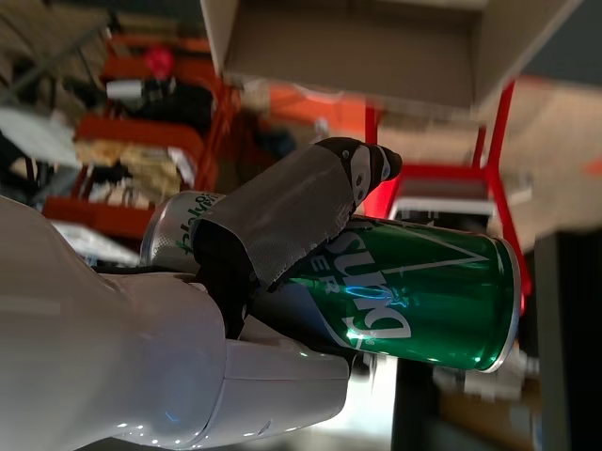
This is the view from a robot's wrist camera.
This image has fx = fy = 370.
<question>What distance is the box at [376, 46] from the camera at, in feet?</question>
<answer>1.1 ft.</answer>
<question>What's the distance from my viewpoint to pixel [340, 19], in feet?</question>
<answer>1.1 ft.</answer>
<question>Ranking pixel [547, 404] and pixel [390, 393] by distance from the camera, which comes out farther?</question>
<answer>Pixel [390, 393].</answer>
